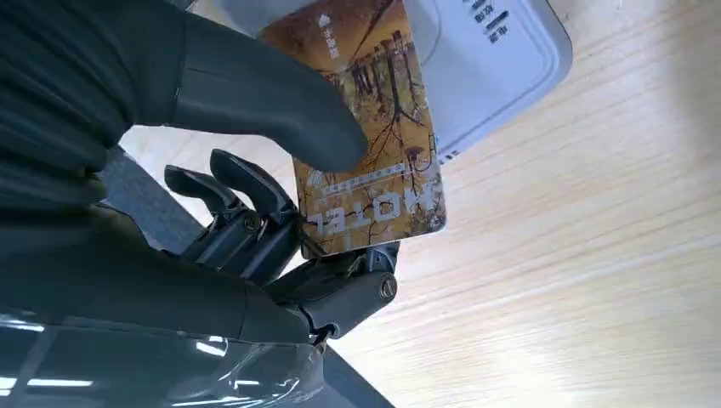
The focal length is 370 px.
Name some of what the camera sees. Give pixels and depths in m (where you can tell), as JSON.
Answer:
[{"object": "brown hotel card", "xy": [375, 144]}, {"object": "white-grey card sensor", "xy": [502, 69], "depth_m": 0.127}]

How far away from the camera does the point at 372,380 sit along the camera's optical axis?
0.33 meters

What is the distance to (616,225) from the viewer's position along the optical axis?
18.3 centimetres

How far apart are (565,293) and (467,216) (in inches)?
3.38

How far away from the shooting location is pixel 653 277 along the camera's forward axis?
200 millimetres

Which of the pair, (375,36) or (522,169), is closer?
(375,36)

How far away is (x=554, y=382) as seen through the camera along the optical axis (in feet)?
0.93

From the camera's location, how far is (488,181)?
0.586 feet

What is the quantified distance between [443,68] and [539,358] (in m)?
0.23

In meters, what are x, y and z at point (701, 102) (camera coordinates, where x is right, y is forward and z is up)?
(0.131, 0.141, 0.040)

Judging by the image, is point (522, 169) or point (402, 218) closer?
point (402, 218)

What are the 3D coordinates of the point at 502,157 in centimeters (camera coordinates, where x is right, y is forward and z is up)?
(6.5, 16.9, 2.3)

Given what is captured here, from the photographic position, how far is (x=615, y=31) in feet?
0.43

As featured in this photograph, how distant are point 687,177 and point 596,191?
0.04m

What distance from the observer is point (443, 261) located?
21.8cm

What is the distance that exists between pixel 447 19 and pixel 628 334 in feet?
0.76

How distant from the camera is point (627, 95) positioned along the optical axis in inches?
5.64
